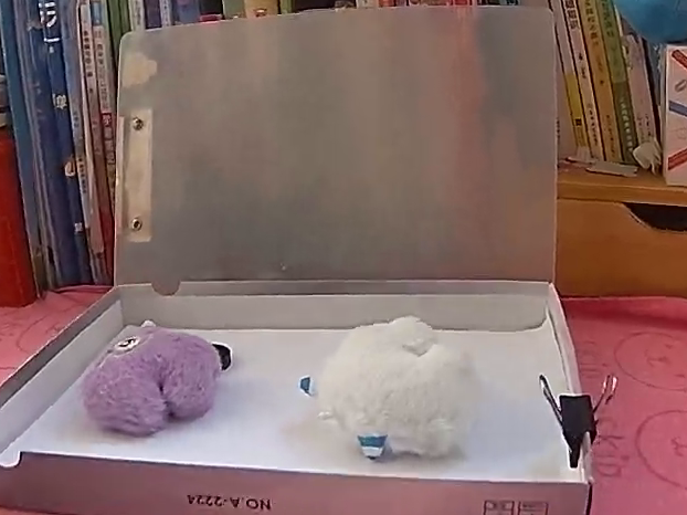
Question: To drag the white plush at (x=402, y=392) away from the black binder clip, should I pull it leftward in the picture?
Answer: Yes

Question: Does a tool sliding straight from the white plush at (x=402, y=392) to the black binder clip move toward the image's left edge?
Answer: No

